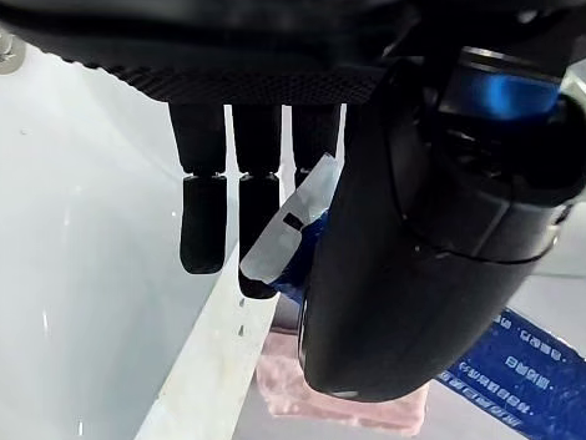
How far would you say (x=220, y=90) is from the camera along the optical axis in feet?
0.28

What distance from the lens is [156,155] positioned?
435 millimetres

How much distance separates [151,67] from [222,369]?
391mm

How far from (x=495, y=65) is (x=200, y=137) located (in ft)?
0.33

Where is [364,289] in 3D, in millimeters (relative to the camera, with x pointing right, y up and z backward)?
(12, -11, -60)

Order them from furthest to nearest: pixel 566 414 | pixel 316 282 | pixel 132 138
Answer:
pixel 132 138
pixel 566 414
pixel 316 282

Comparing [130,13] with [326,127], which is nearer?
[130,13]

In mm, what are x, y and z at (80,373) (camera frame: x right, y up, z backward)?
(-158, -114, -297)

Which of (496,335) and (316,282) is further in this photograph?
(496,335)

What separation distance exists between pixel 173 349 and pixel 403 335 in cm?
30.6

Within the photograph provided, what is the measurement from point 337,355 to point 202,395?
341 millimetres

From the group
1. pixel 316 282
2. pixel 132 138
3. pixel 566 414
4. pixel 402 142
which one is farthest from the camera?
pixel 132 138

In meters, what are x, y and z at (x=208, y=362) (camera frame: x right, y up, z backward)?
(-0.082, -0.139, -0.381)

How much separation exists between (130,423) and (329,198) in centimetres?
25.6

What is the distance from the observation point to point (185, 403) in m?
0.34

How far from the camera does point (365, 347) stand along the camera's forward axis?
0.07 metres

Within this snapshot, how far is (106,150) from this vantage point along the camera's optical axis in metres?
0.40

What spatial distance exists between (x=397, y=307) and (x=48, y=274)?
0.35 metres

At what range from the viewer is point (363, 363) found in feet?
0.24

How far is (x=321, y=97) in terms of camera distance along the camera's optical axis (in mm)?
79

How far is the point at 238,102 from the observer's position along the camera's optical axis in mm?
91

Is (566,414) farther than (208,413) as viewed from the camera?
No

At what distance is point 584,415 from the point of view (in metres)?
0.11
